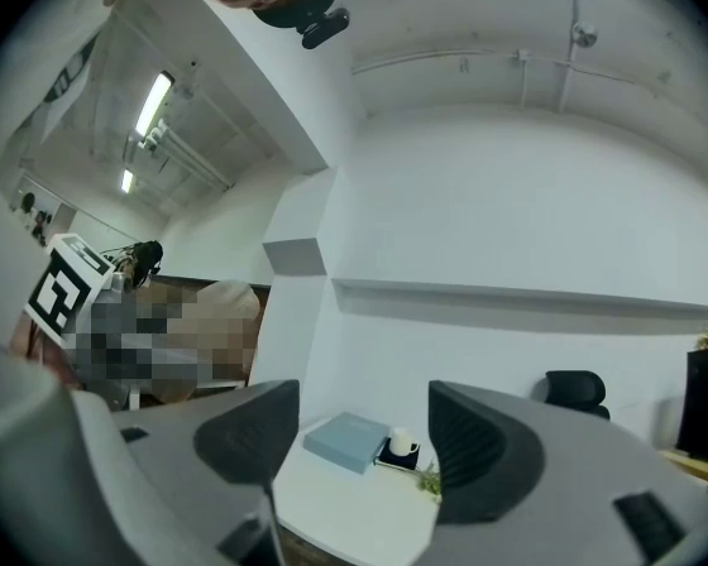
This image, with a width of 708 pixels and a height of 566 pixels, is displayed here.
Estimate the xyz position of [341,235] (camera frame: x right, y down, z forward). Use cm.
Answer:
(-6.9, -27.3, 107.8)

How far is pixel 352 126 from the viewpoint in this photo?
1323 millimetres

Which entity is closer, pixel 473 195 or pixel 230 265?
pixel 473 195

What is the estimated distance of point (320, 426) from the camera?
25.62 inches

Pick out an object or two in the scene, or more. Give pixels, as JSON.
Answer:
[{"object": "white table", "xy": [341, 508]}]

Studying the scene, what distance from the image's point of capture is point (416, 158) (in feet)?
3.590

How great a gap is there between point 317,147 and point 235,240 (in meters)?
1.242

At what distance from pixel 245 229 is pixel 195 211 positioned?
7.675ft

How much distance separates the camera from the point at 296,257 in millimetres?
1012

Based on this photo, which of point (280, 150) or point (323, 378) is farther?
point (280, 150)

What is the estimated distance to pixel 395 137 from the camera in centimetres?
126.2

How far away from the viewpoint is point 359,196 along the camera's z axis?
1146 millimetres

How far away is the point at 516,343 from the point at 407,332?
1.732ft

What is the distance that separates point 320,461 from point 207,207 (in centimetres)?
350.3

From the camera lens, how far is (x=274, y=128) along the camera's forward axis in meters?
0.860

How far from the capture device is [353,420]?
29.83 inches

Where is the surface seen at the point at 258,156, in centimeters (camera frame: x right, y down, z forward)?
(-130.2, -173.7, 218.5)

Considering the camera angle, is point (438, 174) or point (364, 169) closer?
point (438, 174)
